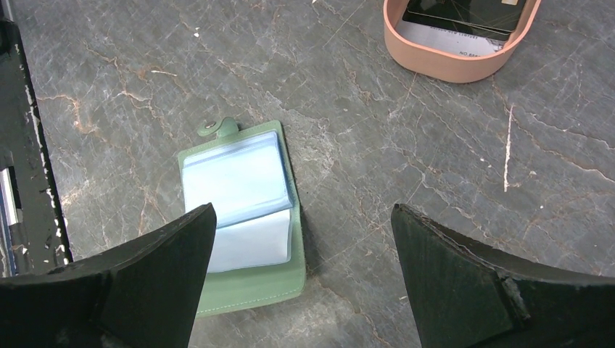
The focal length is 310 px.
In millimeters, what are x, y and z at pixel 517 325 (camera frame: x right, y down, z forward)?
(42, 30, 62)

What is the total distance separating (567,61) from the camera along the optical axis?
238 millimetres

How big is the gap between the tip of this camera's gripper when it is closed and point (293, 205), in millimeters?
108

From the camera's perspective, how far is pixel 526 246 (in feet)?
0.713

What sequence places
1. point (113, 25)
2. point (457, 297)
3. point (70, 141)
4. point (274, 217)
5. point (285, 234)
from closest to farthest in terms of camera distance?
1. point (457, 297)
2. point (285, 234)
3. point (274, 217)
4. point (70, 141)
5. point (113, 25)

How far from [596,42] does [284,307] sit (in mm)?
314

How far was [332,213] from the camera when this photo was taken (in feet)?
0.836

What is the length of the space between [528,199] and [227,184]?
9.17 inches

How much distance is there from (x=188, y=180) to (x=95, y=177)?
0.119m

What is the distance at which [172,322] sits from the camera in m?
0.102

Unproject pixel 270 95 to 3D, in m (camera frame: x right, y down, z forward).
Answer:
(-0.033, -0.074, 0.292)

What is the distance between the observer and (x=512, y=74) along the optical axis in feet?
0.804

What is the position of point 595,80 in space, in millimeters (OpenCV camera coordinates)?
(215, -70, 230)

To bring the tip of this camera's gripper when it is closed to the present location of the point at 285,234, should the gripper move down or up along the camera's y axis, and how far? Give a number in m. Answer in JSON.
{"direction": "down", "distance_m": 0.027}

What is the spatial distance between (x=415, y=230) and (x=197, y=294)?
0.089 meters

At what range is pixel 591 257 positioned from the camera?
20.7cm

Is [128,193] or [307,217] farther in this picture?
[128,193]

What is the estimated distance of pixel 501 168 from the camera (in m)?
0.232

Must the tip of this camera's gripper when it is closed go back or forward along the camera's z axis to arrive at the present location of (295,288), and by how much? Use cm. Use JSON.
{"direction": "forward", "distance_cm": 5.4}

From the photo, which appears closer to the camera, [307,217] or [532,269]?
[532,269]

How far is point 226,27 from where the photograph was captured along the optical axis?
0.323 metres

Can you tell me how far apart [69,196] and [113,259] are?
12.22 inches

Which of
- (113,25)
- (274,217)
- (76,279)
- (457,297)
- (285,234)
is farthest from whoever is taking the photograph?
(113,25)

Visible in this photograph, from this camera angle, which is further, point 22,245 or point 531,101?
point 22,245

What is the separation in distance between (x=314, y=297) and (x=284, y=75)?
0.197 meters

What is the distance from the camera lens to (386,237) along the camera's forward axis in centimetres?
24.1

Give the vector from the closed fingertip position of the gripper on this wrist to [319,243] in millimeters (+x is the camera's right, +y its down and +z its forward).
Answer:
(12, 39, 102)
